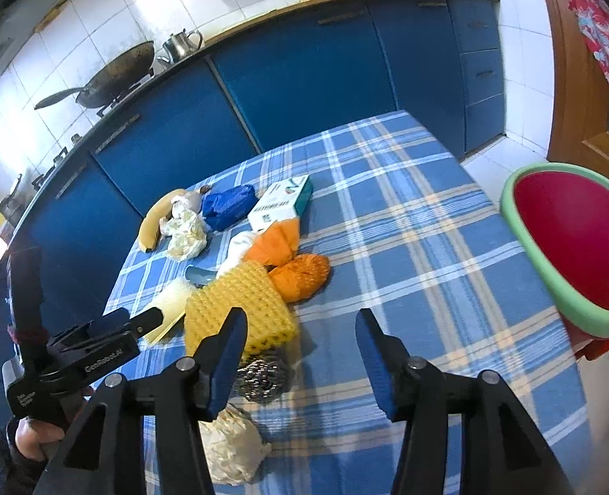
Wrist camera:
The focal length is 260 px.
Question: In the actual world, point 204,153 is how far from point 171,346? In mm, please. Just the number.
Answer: 522

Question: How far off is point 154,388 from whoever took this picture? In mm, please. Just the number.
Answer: 68

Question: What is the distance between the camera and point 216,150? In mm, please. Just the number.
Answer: 613

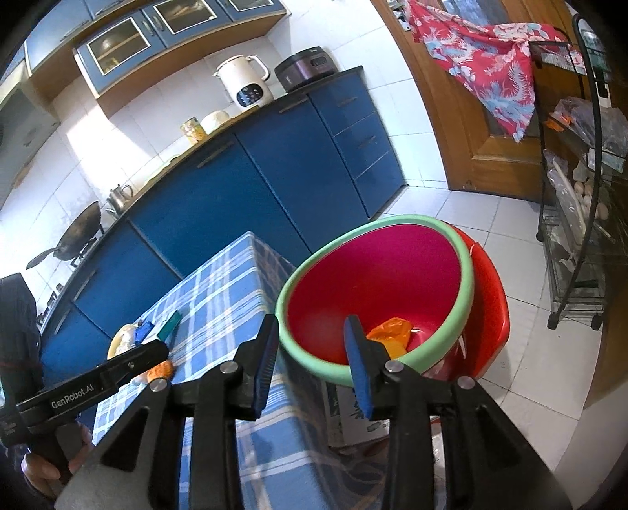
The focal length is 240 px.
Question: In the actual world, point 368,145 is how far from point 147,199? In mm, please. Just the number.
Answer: 1032

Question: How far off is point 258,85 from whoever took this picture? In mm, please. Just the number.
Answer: 817

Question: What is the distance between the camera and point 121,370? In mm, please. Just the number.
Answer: 119

